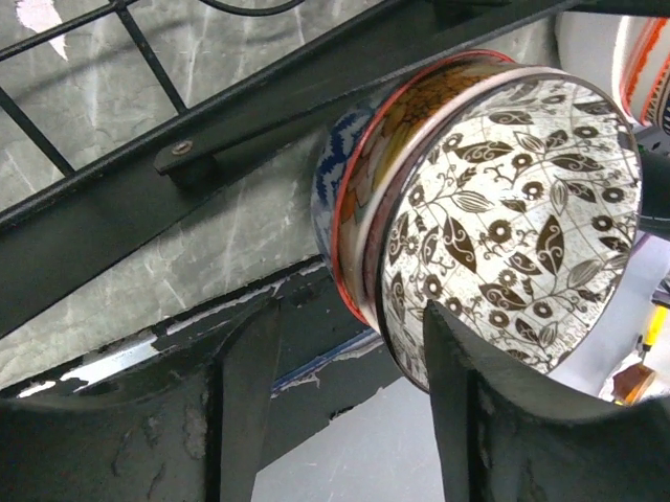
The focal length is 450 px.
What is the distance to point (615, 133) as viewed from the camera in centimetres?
15.3

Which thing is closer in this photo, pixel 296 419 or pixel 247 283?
pixel 247 283

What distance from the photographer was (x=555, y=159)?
0.581ft

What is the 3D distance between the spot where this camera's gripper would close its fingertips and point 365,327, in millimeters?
123

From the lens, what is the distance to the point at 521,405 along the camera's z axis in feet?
0.210

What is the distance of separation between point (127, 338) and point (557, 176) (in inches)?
7.42

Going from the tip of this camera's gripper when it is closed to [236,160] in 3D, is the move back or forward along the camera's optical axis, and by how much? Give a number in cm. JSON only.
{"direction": "back", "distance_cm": 3.4}

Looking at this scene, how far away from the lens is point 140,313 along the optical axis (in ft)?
0.609

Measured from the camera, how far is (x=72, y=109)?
145 mm

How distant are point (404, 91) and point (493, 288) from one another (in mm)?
100

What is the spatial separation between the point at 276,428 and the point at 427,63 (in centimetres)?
21.5

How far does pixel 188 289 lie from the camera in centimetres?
19.4

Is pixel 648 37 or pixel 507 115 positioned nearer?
pixel 507 115

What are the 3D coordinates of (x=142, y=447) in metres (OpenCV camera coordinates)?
(-0.025, 0.026, 0.062)

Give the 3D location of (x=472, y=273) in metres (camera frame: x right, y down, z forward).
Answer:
(0.062, 0.010, 0.200)

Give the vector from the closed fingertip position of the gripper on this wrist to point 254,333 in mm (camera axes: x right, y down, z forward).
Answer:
(-26, 3, -32)

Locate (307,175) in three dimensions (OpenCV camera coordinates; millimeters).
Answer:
(-12, -34, 203)

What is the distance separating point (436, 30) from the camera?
133 mm

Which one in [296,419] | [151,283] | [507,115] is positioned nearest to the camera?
[507,115]

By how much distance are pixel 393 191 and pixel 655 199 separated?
299mm

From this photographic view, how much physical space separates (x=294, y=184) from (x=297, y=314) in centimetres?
6.9

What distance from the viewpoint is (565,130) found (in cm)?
16.2

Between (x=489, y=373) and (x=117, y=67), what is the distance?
141mm

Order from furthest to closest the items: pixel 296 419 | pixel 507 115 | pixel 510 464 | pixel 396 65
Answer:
pixel 296 419 → pixel 507 115 → pixel 396 65 → pixel 510 464

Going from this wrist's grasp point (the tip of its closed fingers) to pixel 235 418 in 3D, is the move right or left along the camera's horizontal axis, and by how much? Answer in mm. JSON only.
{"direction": "left", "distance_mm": 28}

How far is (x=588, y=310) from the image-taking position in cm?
17.8
